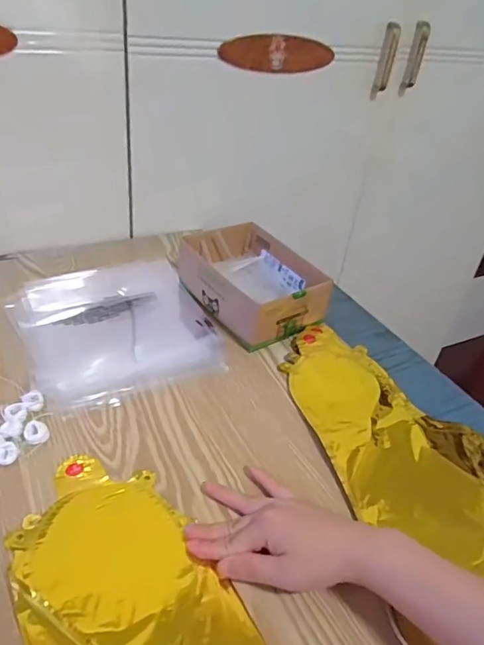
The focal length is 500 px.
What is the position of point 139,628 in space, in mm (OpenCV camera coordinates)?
(-72, 216, 351)

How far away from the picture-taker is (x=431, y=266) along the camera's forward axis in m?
1.44

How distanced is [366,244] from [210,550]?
1.20 metres

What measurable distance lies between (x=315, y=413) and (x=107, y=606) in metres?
0.27

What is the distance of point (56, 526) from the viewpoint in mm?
403

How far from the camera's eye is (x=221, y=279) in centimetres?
60.6

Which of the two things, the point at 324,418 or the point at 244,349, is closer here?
the point at 324,418

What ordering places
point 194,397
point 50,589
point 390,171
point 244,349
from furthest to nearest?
point 390,171 → point 244,349 → point 194,397 → point 50,589

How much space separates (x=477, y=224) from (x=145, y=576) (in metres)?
1.29

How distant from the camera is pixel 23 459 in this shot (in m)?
0.45

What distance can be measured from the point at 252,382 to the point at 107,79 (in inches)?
18.28

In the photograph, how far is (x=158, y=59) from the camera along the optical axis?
2.272ft

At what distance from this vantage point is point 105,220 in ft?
2.55

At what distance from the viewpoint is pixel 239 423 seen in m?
0.52

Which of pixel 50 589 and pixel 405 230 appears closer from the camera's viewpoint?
pixel 50 589

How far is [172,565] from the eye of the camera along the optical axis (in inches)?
15.31

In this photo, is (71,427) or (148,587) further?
(71,427)

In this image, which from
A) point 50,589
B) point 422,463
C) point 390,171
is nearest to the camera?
point 50,589

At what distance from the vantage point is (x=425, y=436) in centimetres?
51.4

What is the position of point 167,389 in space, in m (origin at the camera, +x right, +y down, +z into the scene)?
(-0.081, 0.073, 0.544)

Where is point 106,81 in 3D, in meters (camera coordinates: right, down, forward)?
(-0.187, -0.332, 0.689)

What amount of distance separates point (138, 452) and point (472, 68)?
1193mm

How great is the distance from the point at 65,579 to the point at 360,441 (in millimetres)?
289
